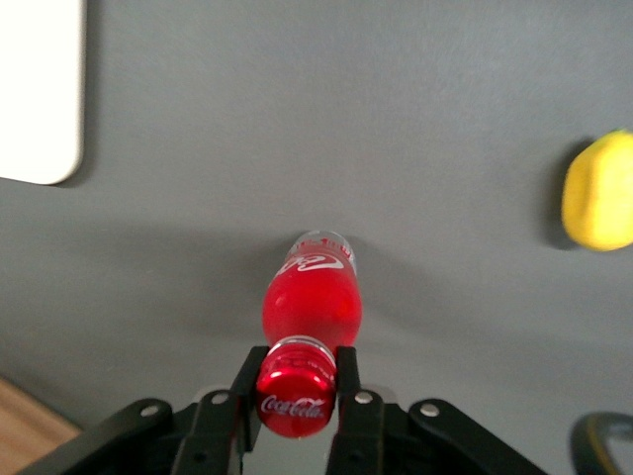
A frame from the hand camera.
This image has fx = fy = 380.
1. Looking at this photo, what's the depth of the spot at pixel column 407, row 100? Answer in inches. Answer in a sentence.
The estimated depth of the spot at pixel column 407, row 100 from the camera is 11.9 in.
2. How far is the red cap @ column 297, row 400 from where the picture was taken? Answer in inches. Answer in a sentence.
From the lens, the red cap @ column 297, row 400 is about 4.6 in away.
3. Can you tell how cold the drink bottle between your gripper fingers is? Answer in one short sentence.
No, I can't tell its temperature from a photo.
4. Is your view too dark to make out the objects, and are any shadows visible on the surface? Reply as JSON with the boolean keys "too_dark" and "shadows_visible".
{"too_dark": false, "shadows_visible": true}
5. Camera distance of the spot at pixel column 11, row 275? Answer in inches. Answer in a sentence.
From the look of it, the spot at pixel column 11, row 275 is 14.0 in from the camera.
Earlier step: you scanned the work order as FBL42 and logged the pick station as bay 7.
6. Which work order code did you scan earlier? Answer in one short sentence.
The work order I scanned was FBL42.
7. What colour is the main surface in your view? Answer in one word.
Grey
